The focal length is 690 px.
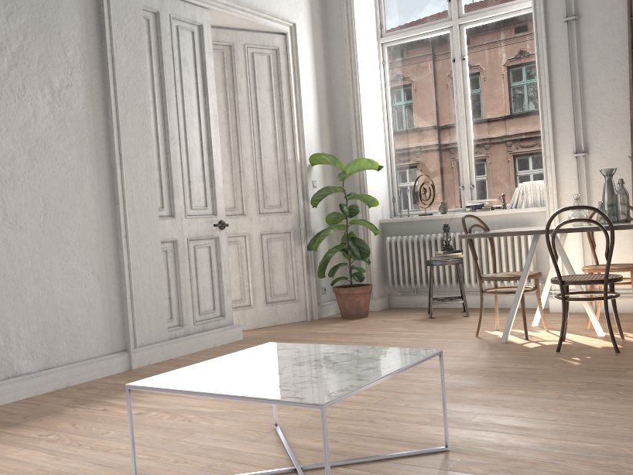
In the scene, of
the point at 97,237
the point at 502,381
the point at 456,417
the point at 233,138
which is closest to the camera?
the point at 456,417

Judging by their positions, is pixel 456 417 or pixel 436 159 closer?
pixel 456 417

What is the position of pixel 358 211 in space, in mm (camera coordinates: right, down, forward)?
(395, -243, 6448)

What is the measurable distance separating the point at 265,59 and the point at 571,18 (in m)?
2.75

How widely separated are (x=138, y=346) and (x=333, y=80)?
3.68 metres

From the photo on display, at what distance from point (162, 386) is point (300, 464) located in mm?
650

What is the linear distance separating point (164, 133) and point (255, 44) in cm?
169

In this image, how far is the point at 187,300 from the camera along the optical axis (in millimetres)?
5390

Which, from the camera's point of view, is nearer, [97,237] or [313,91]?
[97,237]

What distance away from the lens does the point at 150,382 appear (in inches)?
96.0

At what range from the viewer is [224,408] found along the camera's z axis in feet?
11.7

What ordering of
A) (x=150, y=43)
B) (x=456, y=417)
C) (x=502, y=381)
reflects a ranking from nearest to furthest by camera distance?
(x=456, y=417) → (x=502, y=381) → (x=150, y=43)

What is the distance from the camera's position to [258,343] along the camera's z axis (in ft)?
18.2

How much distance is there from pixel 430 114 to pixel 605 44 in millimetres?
1911

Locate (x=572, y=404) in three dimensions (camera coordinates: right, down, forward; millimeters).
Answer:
(1181, 771, 3195)

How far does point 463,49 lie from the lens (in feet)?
22.8

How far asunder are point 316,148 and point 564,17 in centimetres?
258

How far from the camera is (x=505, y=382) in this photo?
3692 mm

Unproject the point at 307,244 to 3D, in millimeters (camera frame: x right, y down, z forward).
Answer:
(-89, 73, 6761)

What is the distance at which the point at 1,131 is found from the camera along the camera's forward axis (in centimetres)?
413

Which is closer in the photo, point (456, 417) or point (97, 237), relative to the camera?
point (456, 417)

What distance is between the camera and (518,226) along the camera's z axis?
6.53 metres

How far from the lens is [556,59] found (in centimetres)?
600
